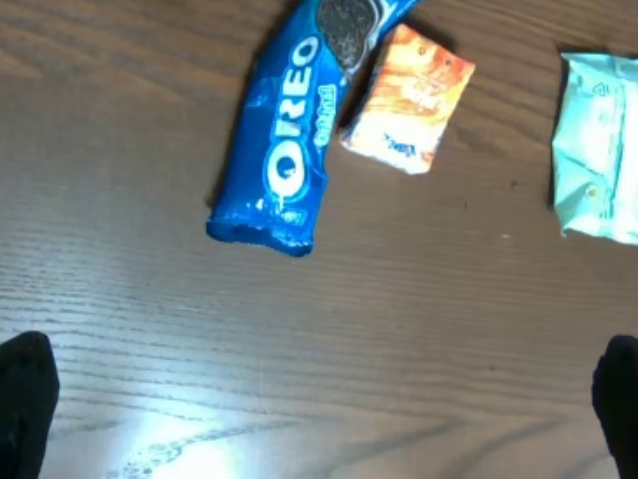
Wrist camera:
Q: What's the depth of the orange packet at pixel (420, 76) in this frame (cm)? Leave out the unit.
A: 31.4
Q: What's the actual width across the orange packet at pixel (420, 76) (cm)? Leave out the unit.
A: 4.9
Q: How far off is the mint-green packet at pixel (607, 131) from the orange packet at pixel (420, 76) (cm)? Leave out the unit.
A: 13.8
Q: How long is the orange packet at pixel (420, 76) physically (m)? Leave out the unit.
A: 0.071
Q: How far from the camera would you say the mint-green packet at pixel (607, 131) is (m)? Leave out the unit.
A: 0.359
